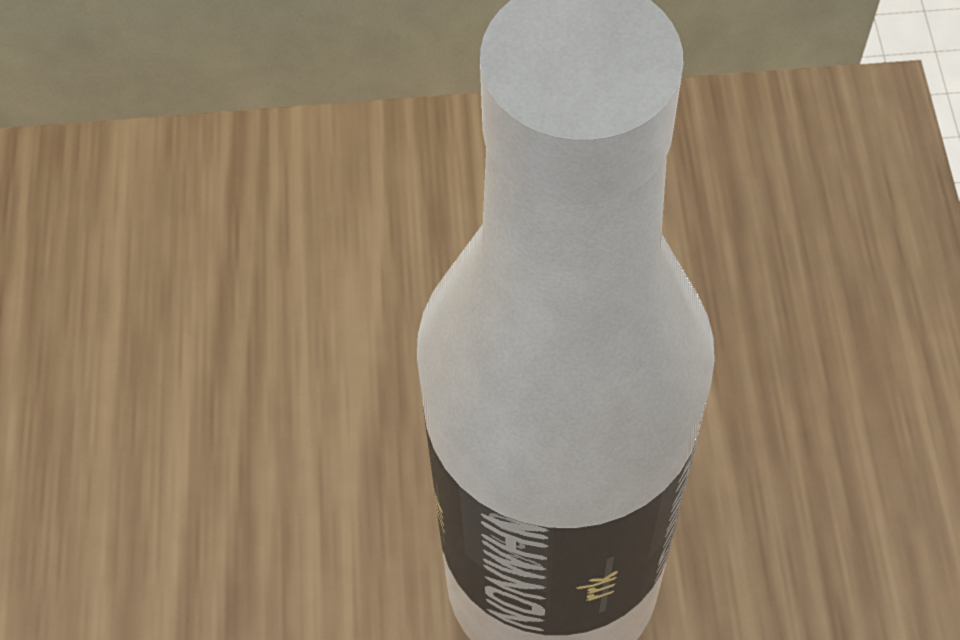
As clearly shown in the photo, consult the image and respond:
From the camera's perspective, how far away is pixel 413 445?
1.460ft

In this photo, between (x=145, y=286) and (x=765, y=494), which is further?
(x=145, y=286)

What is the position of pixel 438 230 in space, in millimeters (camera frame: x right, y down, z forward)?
(-13, -29, 481)

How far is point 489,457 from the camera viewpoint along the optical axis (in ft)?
0.95

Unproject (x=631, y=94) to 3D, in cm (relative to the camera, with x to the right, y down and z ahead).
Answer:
(2.2, -3.3, 21.9)

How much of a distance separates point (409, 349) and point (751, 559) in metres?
0.12

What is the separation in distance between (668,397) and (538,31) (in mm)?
87

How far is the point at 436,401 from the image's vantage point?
29.6 cm

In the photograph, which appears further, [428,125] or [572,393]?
[428,125]

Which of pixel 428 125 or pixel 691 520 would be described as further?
pixel 428 125

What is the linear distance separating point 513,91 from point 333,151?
28.3 cm

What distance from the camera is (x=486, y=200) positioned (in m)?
0.25

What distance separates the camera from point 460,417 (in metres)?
0.29

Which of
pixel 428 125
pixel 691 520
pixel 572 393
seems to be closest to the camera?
pixel 572 393

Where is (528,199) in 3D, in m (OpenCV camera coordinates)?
(0.008, -0.019, 0.234)

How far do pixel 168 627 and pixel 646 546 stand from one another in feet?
0.50

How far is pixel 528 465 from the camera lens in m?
0.29

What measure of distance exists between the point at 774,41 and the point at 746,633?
277 millimetres

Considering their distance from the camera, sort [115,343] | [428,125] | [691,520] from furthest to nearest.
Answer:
[428,125] → [115,343] → [691,520]

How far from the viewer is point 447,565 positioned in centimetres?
38.8

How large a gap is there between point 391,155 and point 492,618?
6.93 inches

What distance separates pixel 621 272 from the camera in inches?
9.90

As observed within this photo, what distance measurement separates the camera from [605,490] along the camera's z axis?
29.4cm
